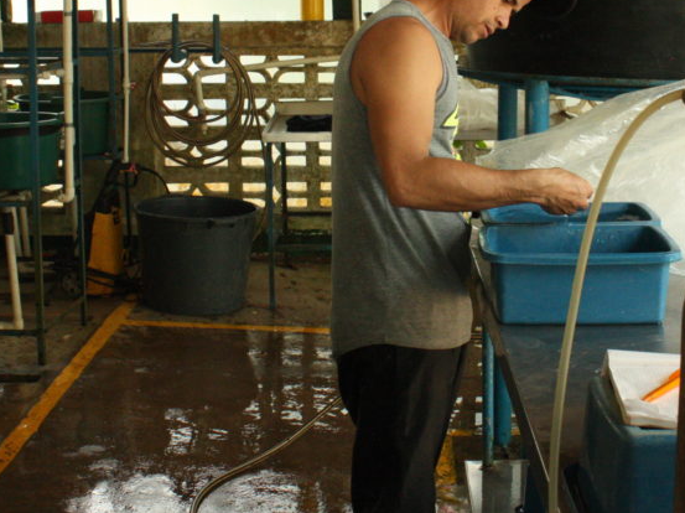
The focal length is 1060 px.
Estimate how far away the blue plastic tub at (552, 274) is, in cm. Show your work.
Edge pixels: (481, 254), (678, 254)
Physical size ≈ 35.3 cm
Size in pixels = 678 − 481 = 197 px
Distance = focal length × physical size / size in pixels = 1060 × 35.3 / 197 = 189.9 cm
